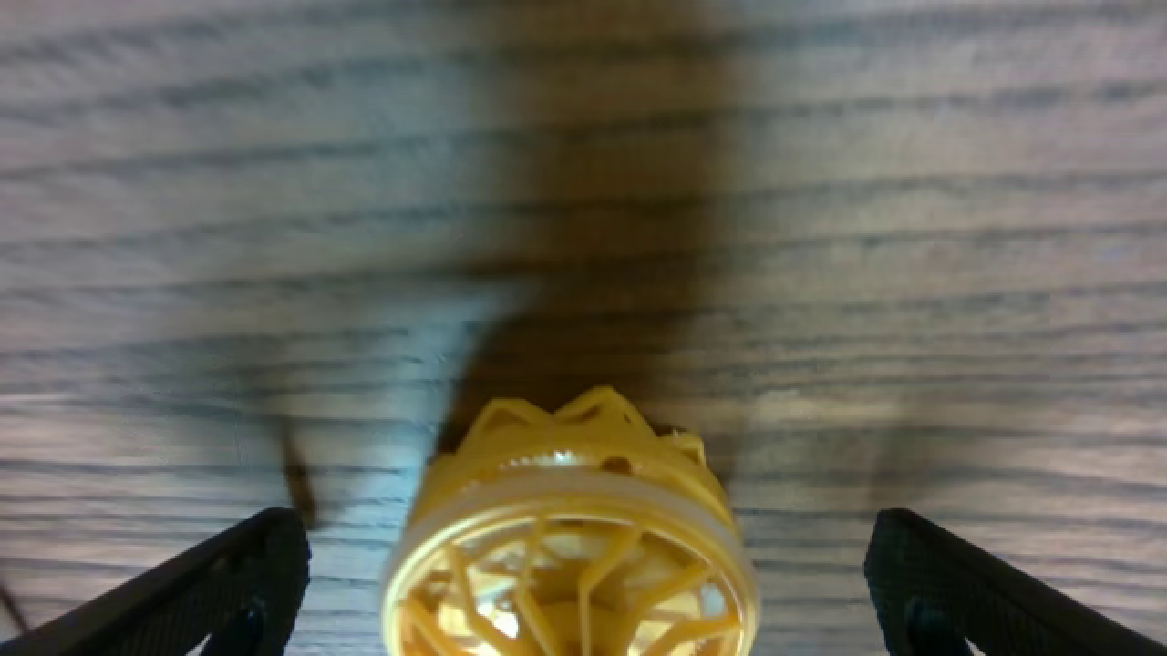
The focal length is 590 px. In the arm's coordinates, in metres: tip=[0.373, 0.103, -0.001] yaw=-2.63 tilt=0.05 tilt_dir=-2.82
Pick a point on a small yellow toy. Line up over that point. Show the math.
Small yellow toy: at (569, 556)
Where the gripper would land: (575, 512)
Offset right in the image ≈ -0.001 m
Offset up in the image ≈ 0.016 m, after correcting for the viewing angle (in raw pixels, the point is below the landing spot)
Image right, in the arm's axes = (cos(yaw), sin(yaw)) = (cos(-2.63), sin(-2.63)) = (-0.872, -0.490)
Image up, in the arm's axes = (-sin(yaw), cos(yaw)) = (0.490, -0.872)
Move = offset right · image right + offset up · image up = -0.001 · (-0.872, -0.490) + 0.016 · (0.490, -0.872) = (0.009, -0.013) m
Target = tip + move = (0.373, 0.103) + (0.009, -0.013) = (0.382, 0.090) m
Distance to move = √(0.009² + (-0.013)²) = 0.016 m
Lined up before moving (within 0.02 m)? 0.016 < 0.02, so yes
